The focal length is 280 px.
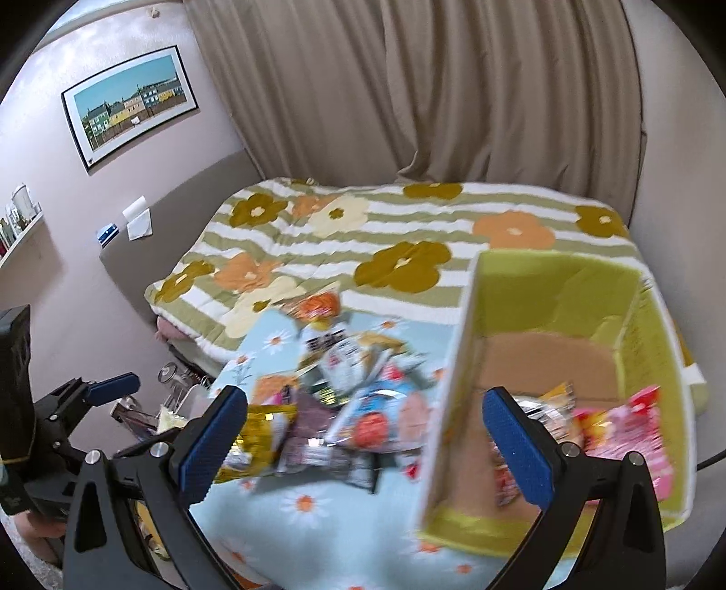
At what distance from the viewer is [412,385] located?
10.96 inches

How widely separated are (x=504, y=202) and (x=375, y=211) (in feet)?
1.722

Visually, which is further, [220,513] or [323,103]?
[323,103]

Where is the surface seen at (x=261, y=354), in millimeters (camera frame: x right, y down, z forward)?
(-183, 76, 462)

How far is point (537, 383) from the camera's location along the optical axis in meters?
0.293

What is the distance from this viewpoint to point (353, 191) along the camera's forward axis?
1.340 m

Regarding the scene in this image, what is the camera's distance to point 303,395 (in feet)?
1.027

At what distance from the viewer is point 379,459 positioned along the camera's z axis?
0.947 feet

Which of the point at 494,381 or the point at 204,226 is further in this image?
the point at 204,226

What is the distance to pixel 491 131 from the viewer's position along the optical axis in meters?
0.988

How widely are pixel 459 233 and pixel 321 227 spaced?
558 mm

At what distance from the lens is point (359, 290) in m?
0.782

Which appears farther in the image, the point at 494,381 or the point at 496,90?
the point at 496,90

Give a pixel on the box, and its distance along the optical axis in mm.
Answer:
[566,295], 301 mm

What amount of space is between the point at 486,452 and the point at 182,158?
1.723 metres

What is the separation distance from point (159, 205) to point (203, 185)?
28.8 cm

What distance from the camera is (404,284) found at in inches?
30.22

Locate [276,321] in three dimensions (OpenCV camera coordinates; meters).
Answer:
(-0.170, 0.019, 0.515)
